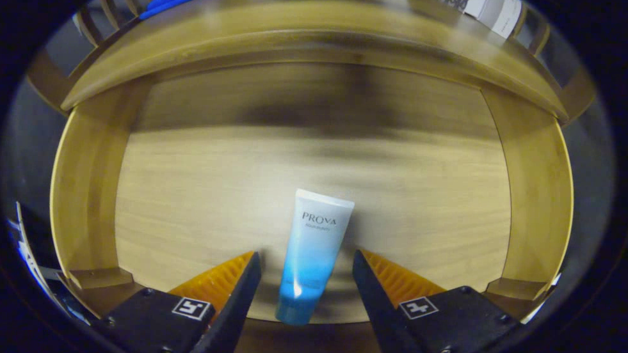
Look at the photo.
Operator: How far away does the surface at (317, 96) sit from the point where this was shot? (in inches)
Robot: ~7.7 in
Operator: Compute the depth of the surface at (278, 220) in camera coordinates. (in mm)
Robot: ~169 mm
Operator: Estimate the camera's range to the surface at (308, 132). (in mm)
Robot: ~187 mm
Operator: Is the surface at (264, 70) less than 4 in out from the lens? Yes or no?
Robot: No
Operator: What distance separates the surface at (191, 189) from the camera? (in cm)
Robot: ~17.1 cm
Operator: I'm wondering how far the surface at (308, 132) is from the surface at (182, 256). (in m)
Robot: ~0.185 m
